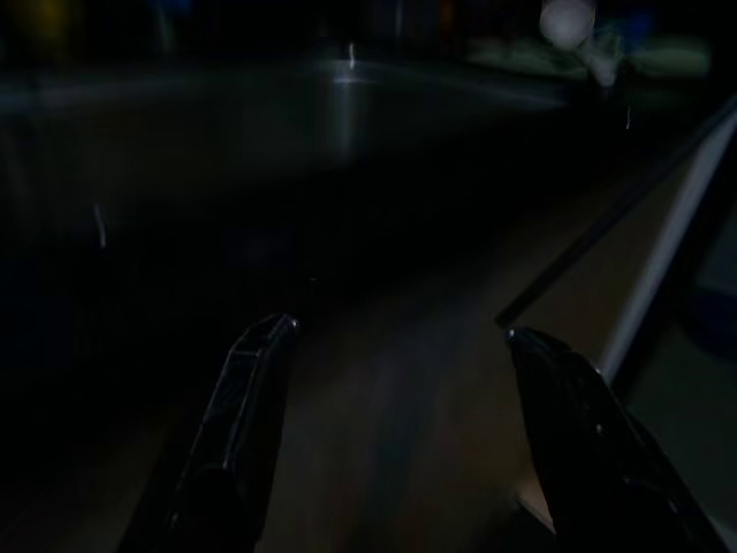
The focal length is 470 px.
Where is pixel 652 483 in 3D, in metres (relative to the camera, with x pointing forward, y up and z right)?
(0.065, -0.030, 0.040)

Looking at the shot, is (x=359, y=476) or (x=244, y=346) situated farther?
(x=359, y=476)

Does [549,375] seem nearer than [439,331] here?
Yes

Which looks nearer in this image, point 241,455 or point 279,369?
point 241,455

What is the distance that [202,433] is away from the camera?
70mm

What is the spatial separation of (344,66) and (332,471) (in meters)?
0.58

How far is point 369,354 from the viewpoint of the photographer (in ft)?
0.90

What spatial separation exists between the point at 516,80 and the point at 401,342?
40.7 cm

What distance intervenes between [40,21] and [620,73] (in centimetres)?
64.9

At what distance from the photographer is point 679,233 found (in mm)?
791

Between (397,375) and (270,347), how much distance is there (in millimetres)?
232

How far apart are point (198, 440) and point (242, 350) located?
0.02 metres

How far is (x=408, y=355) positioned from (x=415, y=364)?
0.02m

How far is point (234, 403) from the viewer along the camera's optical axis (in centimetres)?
7.5

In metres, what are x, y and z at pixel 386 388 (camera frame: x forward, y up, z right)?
(0.311, -0.077, 0.009)

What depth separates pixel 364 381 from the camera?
0.941ft

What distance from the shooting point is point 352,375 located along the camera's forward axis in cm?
27.4

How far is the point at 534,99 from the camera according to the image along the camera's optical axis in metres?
0.54

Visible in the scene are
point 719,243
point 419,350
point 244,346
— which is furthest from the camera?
point 719,243

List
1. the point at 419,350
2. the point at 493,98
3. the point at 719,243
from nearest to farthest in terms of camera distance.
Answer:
the point at 419,350
the point at 493,98
the point at 719,243

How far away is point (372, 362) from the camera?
281 millimetres

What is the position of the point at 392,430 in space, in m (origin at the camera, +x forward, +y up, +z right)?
(0.347, -0.117, 0.014)

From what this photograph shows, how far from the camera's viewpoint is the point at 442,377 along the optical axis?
365mm
